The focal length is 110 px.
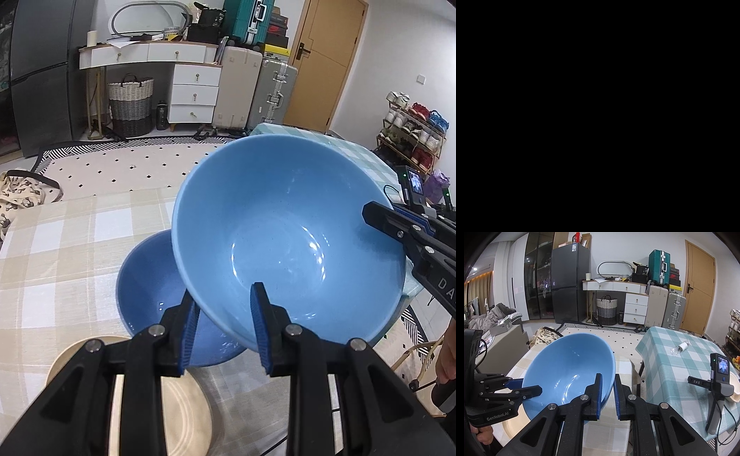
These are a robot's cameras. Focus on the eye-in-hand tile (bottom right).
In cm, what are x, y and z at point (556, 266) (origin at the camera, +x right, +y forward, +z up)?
(-79.4, 113.0, 133.7)

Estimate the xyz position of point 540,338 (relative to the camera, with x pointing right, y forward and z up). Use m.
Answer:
(-0.779, 1.066, 0.149)

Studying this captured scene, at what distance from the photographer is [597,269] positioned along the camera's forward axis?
146.0 centimetres

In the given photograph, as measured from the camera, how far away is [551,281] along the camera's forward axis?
130.3cm

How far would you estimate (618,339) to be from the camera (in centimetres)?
134.7

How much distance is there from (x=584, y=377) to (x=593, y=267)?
6.599ft

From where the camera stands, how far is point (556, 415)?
58mm

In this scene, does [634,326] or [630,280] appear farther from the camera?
[634,326]

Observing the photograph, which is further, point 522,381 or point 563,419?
point 522,381

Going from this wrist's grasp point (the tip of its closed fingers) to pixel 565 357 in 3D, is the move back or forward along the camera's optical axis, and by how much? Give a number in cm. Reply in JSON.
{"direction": "forward", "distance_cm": 6.2}

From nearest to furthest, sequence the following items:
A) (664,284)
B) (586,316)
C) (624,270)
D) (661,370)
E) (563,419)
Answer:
1. (563,419)
2. (661,370)
3. (664,284)
4. (624,270)
5. (586,316)

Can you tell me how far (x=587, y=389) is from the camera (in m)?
0.092

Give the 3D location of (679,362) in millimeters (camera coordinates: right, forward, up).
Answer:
(299, 362, -46)

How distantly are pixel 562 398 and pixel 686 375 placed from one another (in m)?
0.397

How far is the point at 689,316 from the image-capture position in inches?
66.97

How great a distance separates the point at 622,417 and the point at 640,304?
1.619m

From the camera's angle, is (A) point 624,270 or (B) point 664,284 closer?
(B) point 664,284

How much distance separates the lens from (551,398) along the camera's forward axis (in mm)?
160

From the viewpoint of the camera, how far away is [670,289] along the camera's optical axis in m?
1.235

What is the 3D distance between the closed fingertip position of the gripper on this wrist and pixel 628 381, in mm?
286

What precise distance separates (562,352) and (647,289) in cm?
160.6

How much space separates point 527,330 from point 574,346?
205.4 centimetres

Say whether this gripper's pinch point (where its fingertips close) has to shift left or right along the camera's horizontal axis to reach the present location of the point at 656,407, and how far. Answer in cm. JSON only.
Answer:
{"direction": "right", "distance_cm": 3.8}

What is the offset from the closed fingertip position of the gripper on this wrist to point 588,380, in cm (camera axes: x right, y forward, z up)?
(-3.3, 4.6, -1.4)

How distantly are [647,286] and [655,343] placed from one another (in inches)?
50.89

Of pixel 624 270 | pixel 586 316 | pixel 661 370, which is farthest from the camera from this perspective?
pixel 586 316

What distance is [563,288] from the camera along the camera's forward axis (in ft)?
4.466
